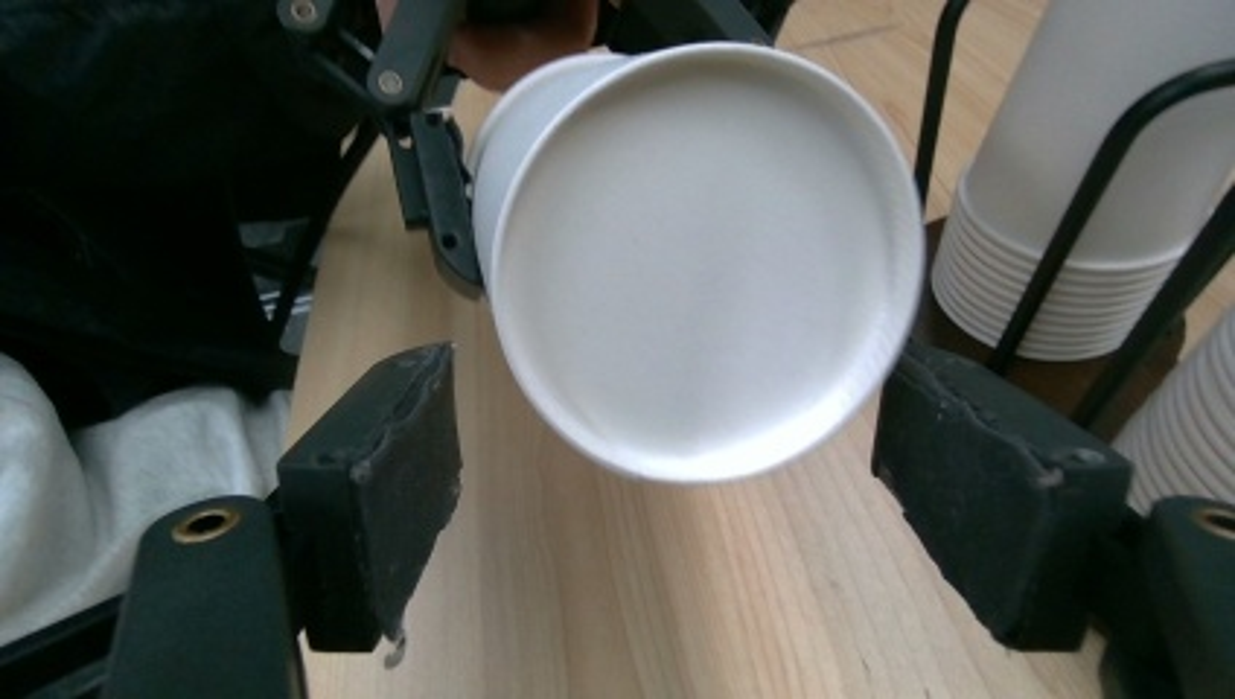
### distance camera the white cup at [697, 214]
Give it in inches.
4in

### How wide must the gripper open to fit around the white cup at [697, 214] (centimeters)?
7cm

